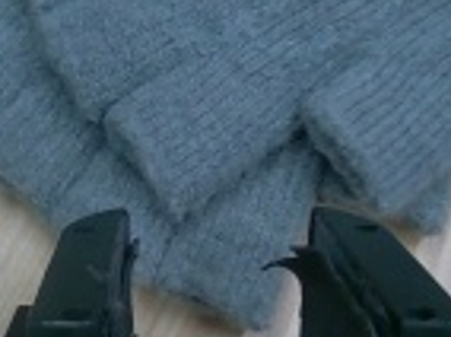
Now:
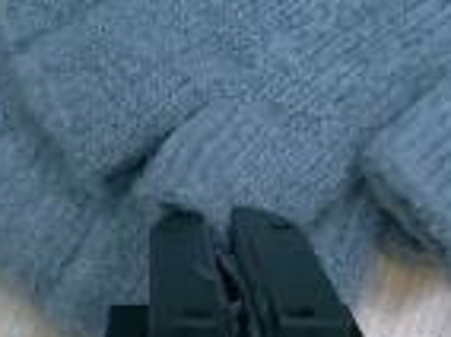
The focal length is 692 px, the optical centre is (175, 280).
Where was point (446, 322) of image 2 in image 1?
hidden
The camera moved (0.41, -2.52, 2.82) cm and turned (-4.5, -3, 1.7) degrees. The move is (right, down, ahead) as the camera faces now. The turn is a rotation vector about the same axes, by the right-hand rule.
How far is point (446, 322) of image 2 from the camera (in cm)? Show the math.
Match in image 1: hidden, so can't triangulate
Depth by eye ≈ 12.2 cm
